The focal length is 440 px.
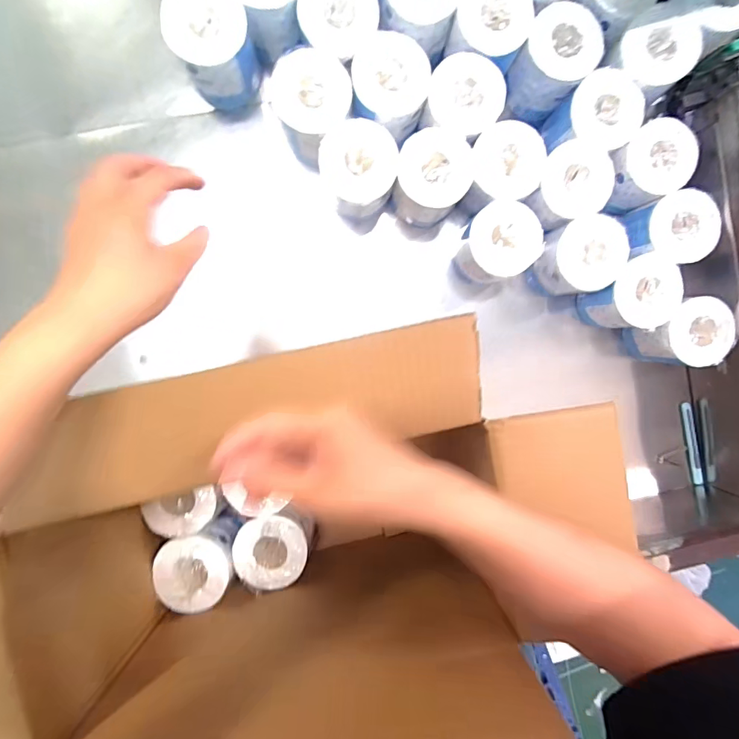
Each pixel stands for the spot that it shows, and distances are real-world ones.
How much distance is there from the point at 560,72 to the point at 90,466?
69.6 centimetres

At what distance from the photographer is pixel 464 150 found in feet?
1.840

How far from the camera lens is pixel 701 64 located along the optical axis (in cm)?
59.2

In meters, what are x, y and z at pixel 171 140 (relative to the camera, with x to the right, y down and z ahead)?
(-0.292, -0.339, 0.655)

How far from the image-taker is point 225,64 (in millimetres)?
554

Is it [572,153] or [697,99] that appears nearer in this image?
[572,153]

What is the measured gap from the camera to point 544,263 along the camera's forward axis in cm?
63.3

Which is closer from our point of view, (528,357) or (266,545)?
(266,545)

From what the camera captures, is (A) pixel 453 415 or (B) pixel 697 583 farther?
(B) pixel 697 583

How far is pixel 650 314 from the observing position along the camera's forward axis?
596mm

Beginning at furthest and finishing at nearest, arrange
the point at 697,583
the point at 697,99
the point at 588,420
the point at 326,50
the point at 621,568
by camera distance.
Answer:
the point at 697,583, the point at 697,99, the point at 326,50, the point at 588,420, the point at 621,568

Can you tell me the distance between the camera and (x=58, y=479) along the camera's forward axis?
33.5 centimetres

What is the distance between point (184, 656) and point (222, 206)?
2.005 ft

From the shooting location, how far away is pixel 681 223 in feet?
1.928

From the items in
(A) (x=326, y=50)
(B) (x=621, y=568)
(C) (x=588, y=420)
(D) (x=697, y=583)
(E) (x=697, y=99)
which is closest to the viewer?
(B) (x=621, y=568)

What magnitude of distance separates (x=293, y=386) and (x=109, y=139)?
1.826 feet

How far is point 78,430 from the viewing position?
1.052ft

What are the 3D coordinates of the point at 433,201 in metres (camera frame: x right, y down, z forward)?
(0.086, -0.222, 0.575)

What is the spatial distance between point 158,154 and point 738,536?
3.243ft

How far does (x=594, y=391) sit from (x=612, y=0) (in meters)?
0.595

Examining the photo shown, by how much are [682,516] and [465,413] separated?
2.133ft

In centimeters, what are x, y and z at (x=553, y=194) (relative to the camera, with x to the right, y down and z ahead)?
(24.6, -23.3, 57.7)

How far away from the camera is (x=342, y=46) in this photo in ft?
1.793
